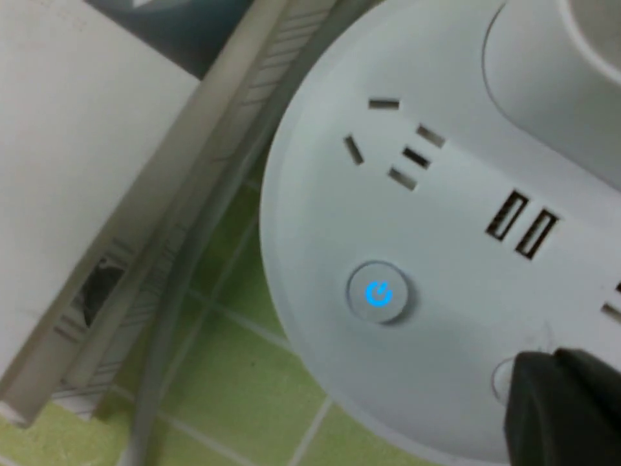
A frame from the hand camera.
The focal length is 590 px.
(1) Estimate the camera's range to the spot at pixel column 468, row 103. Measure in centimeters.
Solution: Approximately 14.4 centimeters.
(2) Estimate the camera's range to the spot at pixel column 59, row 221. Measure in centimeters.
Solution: Approximately 14.5 centimeters.
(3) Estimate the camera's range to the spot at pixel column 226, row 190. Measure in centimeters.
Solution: Approximately 17.8 centimeters.
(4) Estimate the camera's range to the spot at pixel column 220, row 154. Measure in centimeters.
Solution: Approximately 16.8 centimeters.
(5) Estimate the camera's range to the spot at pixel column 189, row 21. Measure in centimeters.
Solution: Approximately 14.1 centimeters.
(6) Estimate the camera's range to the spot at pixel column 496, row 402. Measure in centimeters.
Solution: Approximately 14.6 centimeters.
